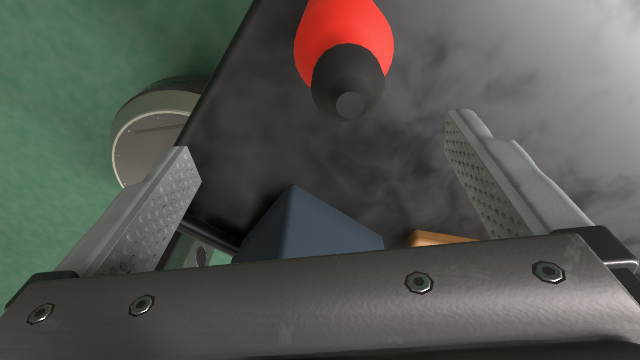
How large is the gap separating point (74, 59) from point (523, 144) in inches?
55.79

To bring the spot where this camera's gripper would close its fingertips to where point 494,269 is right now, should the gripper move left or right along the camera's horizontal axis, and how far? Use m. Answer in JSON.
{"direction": "right", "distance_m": 0.032}

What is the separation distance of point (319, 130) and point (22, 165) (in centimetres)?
165.4

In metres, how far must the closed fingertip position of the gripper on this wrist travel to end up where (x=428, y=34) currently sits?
0.26

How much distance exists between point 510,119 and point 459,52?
4.11 inches

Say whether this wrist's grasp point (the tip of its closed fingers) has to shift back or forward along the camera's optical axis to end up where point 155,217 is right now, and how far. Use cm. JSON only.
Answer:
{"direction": "back", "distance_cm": 2.9}

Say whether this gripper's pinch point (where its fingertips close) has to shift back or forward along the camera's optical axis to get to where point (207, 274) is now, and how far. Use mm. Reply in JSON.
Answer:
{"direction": "back", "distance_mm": 84}

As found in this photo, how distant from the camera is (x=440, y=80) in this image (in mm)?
370

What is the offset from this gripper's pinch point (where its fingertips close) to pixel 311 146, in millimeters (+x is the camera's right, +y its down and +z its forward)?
(-8, -27, 267)

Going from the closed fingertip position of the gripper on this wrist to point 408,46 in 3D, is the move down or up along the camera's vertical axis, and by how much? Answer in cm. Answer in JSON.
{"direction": "up", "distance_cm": 12.2}

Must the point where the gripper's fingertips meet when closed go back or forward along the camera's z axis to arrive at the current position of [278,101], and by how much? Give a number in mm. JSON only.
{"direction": "forward", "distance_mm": 236}

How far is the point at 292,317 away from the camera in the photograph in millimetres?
57

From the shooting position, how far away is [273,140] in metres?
0.42

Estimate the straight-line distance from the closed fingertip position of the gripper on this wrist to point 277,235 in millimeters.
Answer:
238

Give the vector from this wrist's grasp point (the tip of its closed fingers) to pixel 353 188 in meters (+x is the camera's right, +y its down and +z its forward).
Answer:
(0.046, 0.025, 0.301)

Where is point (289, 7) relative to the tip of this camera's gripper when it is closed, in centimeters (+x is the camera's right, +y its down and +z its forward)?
(-2.7, -15.3, 18.2)

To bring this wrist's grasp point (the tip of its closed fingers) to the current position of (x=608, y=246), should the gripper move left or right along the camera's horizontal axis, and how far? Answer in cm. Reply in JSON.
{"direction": "right", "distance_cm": 6.2}

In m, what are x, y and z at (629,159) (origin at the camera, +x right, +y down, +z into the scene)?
(0.376, -0.025, 0.419)

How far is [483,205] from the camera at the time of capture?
0.355 feet

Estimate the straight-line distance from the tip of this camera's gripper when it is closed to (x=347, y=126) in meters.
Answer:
0.26
